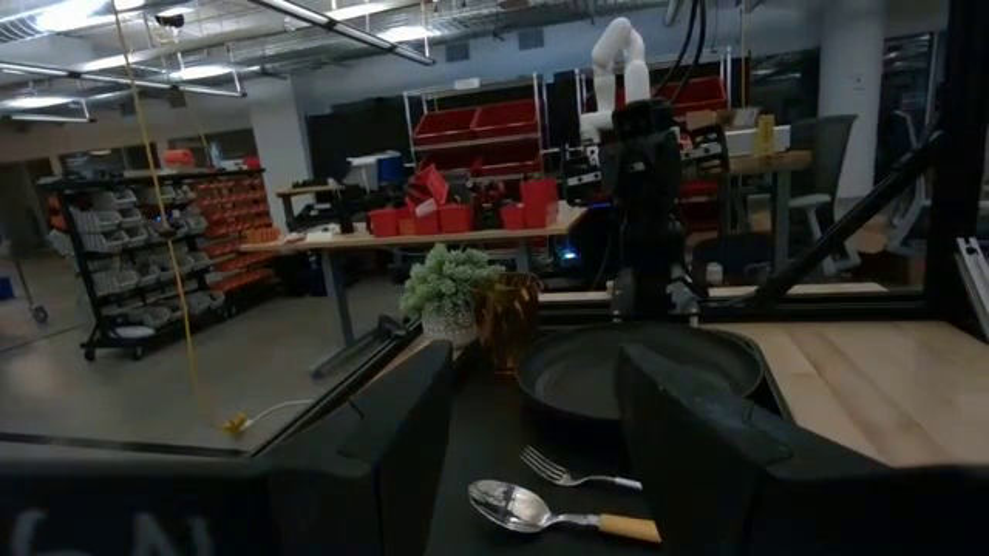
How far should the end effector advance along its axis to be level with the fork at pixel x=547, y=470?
About 0.25 m.
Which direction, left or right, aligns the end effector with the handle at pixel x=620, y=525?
Right.
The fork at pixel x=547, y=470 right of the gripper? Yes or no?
Yes.
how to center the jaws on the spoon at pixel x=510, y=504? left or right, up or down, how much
0.00 m to the left, 0.22 m down.
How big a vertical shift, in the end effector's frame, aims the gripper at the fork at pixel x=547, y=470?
0.24 m down.
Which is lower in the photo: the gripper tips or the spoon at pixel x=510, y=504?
The spoon at pixel x=510, y=504.
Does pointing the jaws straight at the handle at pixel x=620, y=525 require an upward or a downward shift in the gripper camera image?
Down.
